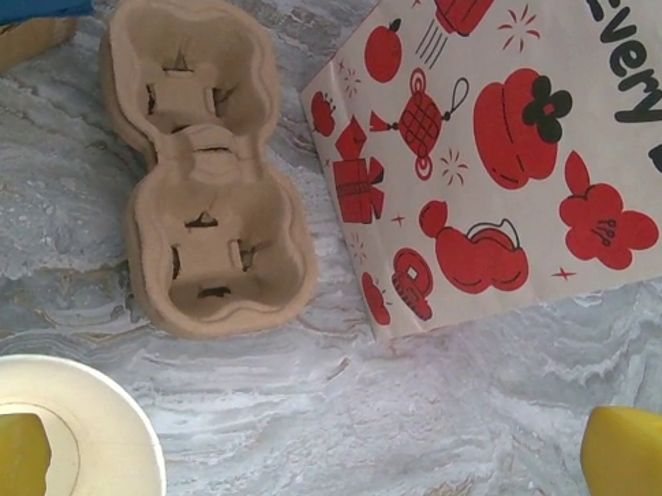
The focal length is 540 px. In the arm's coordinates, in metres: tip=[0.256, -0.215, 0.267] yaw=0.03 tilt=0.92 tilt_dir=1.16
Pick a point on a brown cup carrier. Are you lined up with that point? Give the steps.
Brown cup carrier: pixel (220, 245)
Spot straight below the gripper: (159, 441)
Offset right in the picture ≈ 0.060 m
Offset up in the picture ≈ 0.120 m
Picture right, in the arm's axes = (cos(yaw), sin(yaw)) = (cos(0.03), sin(0.03)) = (1.000, 0.030)
Picture up, in the arm's axes = (-sin(yaw), cos(yaw)) = (-0.030, 1.000)
Move = offset right × picture right + offset up × picture up = 0.060 × (1.000, 0.030) + 0.120 × (-0.030, 1.000) = (0.056, 0.122) m
New position = tip + move = (0.256, -0.215) + (0.056, 0.122) = (0.312, -0.093) m
Length of the move = √(0.056² + 0.122²) = 0.134 m
Lined up (within 0.02 m)? 0.134 ≥ 0.02, so no
